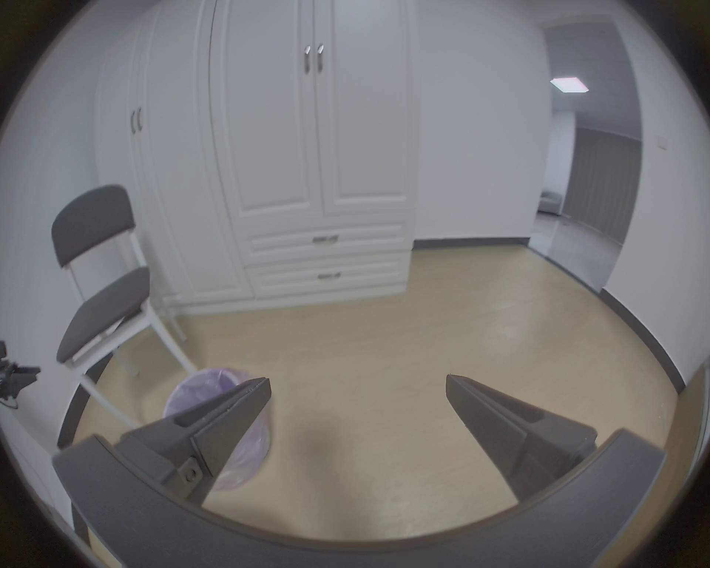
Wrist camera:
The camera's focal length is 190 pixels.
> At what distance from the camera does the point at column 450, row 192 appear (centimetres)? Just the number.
125.6
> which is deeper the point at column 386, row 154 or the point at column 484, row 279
point at column 484, row 279
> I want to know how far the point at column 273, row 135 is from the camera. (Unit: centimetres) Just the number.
55.4
